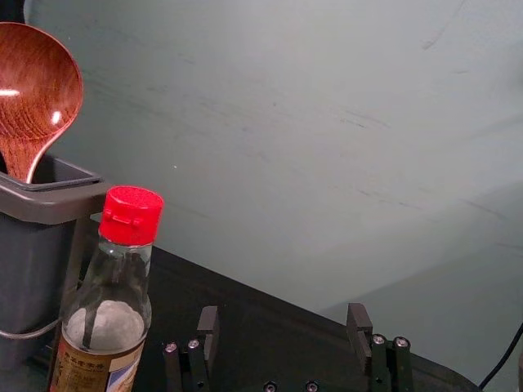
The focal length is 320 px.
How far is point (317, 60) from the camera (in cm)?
64.5
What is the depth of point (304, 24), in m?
0.634
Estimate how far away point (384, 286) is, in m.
0.722
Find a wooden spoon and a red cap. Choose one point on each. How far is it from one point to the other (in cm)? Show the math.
Wooden spoon: pixel (41, 79), depth ≈ 19.7 cm
Red cap: pixel (131, 214), depth ≈ 15.9 cm
Offset across the image ≈ 10.8 cm
Depth offset = 19.7 - 15.9 = 3.8 cm
Straight-line distance = √(offset across the image² + depth offset²) = √(10.8² + 3.8²) = 11.4 cm
